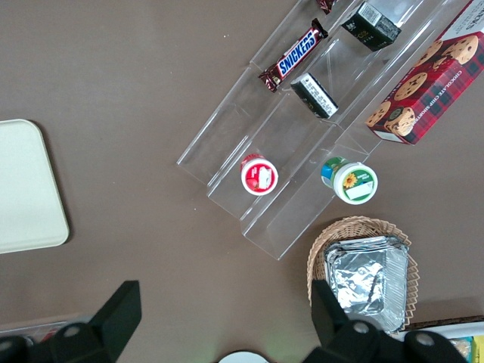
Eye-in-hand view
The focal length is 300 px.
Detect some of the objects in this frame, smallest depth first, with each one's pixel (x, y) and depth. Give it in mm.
white green round container: [355, 183], 376 mm
white round object: [359, 195], 380 mm
red white round container: [259, 177], 396 mm
small black box: [305, 86], 401 mm
chocolate bar: [277, 72], 477 mm
clear plastic stepped rack: [278, 126], 581 mm
silver foil package: [367, 277], 612 mm
wicker basket: [355, 227], 618 mm

